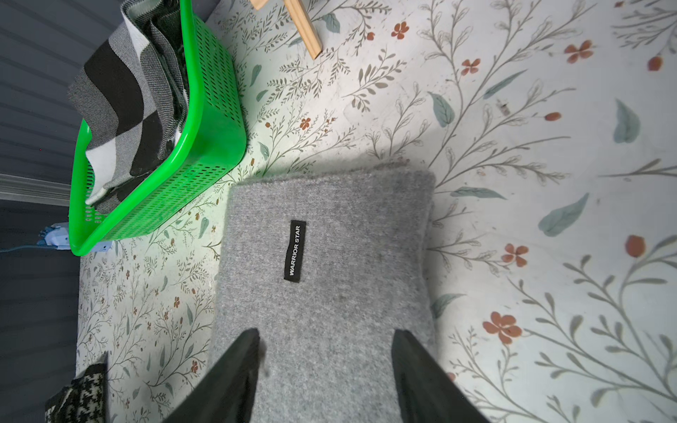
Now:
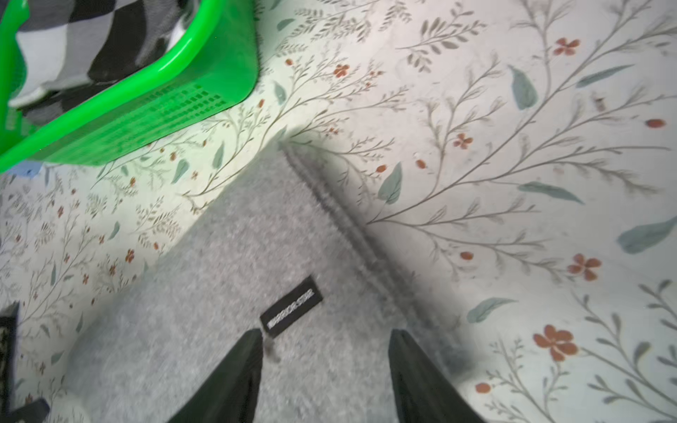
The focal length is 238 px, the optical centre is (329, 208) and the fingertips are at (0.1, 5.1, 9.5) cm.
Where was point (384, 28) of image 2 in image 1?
[331, 82]
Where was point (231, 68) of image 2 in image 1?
[224, 143]
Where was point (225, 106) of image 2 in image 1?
[226, 171]
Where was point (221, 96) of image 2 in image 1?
[220, 165]
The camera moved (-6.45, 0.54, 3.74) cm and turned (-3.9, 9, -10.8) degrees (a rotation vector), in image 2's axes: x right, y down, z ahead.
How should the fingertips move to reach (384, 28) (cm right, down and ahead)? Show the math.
Match in image 1: (331, 82)
Lens distortion: small
Corrected for the turn = (331, 82) rotated by (3.9, -9, 10.8) degrees = (319, 59)
Parallax in x = 319 − 384 = -65 px
Pixels from centre = 319 − 329 = -10 px
Depth = (focal length × move right − pixels from centre × move ahead) / parallax = (238 × (-6.45) − (-10) × 3.74) / (-65) = (-1535.1 − (-37.4)) / (-65) = -1497.7 / (-65) = 23.0 cm
Right of the camera ≈ 5.3 cm
Down from the camera ≈ -16.3 cm
From the fingertips = (right, down, depth) − fingertips = (5.3, -16.3, 23.0) − (0.1, 5.1, 9.5) = (5.2, -21.4, 13.5) cm
Between the fingers? no
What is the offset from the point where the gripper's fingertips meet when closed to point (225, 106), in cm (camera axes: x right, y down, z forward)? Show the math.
Match in image 1: (226, 171)
Lens distortion: small
Corrected for the turn = (226, 171) rotated by (3.9, -9, 10.8) degrees = (188, 126)
Parallax in x = 188 − 225 = -37 px
Pixels from centre = 188 − 329 = -141 px
Depth = (focal length × move right − pixels from centre × move ahead) / parallax = (238 × (-6.45) − (-141) × 3.74) / (-37) = (-1535.1 − (-527.34)) / (-37) = -1007.76 / (-37) = 27.2 cm
Right of the camera ≈ -12.0 cm
Down from the camera ≈ -10.8 cm
From the fingertips = (right, down, depth) − fingertips = (-12.0, -10.8, 27.2) − (0.1, 5.1, 9.5) = (-12.1, -15.9, 17.7) cm
Between the fingers? no
